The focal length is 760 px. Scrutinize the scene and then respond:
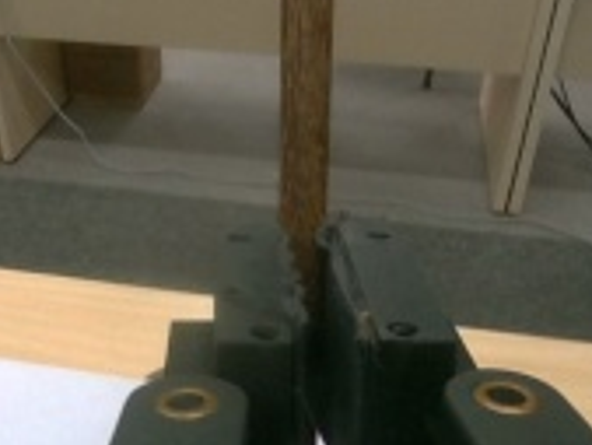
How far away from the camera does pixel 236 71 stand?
2.324 metres

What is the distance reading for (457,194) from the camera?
1804mm

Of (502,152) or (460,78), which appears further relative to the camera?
(460,78)

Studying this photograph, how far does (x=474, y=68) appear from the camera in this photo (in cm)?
157.8

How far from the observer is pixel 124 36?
5.320ft

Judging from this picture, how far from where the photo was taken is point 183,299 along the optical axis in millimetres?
467

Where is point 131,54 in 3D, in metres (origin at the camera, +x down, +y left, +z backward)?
(-0.454, 0.447, -2.032)

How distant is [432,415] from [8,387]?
34.6 centimetres

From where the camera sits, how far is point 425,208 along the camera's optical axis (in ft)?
5.720

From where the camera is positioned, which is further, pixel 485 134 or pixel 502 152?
pixel 485 134

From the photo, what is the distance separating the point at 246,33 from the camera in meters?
1.580

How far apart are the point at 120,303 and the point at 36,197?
4.400ft

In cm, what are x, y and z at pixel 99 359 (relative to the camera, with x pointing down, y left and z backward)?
(7.7, 11.1, -42.3)

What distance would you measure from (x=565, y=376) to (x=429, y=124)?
170.8 centimetres

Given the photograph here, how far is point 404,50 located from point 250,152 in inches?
20.36

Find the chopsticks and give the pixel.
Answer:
(303,19)

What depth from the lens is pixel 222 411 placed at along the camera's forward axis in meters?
0.068

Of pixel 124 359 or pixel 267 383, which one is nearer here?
pixel 267 383
